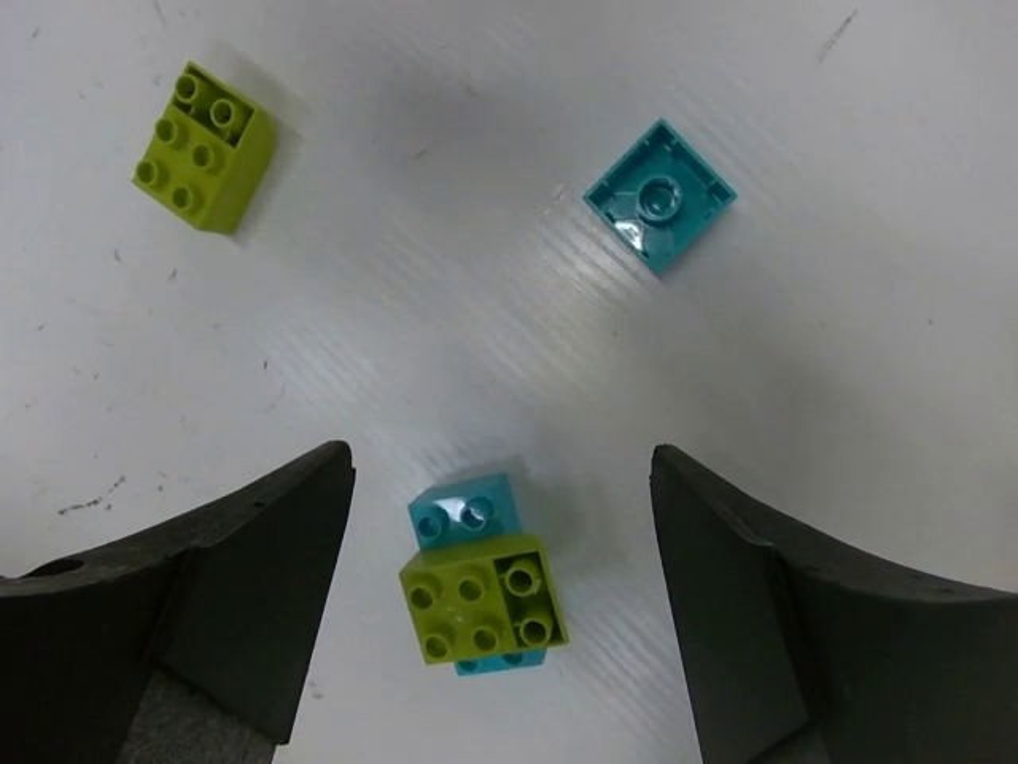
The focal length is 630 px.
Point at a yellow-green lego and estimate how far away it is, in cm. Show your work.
Location: (202, 166)
Endpoints: (176, 214), (238, 91)
Span in pixels = sqrt((238 - 176)**2 + (214 - 91)**2) = 138 px
Actual span ~ 4.6 cm
Distance from the camera = focal length * actual span / span in pixels = 630 * 4.6 / 138 = 21.0 cm
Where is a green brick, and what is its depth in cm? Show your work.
Location: (482, 600)
Endpoints: (411, 613), (552, 586)
Span in pixels = sqrt((552 - 411)**2 + (613 - 586)**2) = 144 px
Actual span ~ 4.4 cm
Distance from the camera = focal length * actual span / span in pixels = 630 * 4.4 / 144 = 19.2 cm
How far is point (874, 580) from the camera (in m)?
0.070
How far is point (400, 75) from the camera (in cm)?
21.3
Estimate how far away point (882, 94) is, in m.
0.184
